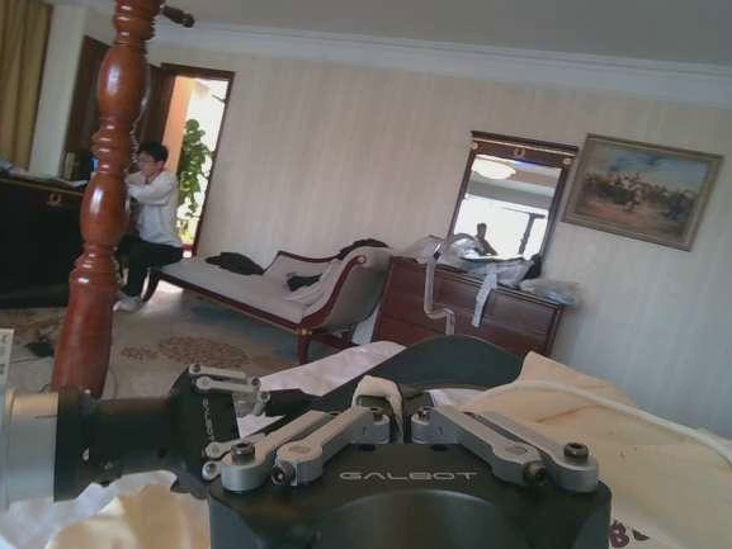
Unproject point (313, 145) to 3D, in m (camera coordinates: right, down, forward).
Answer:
(-0.449, -1.114, 4.307)

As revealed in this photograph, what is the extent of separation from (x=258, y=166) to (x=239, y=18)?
128.1cm

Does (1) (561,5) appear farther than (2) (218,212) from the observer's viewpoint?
No

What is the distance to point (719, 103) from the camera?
10.151 feet

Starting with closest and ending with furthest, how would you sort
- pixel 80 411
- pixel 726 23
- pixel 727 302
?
pixel 80 411 < pixel 726 23 < pixel 727 302

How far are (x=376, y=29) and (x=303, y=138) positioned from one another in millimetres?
1062

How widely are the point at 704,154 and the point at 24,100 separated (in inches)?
217.48

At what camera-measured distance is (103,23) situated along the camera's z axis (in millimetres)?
4593

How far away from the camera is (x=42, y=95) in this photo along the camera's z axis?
4577 millimetres

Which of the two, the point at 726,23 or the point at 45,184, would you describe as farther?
the point at 45,184

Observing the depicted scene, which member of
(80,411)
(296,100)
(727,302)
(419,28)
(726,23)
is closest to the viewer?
(80,411)

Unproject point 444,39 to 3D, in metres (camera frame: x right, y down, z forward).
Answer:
(0.582, -1.739, 3.703)

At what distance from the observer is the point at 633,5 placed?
2.648 metres

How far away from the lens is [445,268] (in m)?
3.366

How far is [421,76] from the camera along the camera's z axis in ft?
12.826

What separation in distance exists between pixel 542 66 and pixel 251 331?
9.617 ft

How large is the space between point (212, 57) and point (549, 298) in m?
3.856

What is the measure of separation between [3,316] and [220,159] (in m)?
2.389

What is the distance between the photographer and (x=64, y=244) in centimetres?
337.9

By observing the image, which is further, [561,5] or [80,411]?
[561,5]

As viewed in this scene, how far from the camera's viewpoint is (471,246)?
3.642 meters

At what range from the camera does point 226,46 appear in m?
4.724

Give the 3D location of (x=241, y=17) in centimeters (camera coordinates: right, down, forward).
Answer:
(-107.5, -222.6, 431.9)
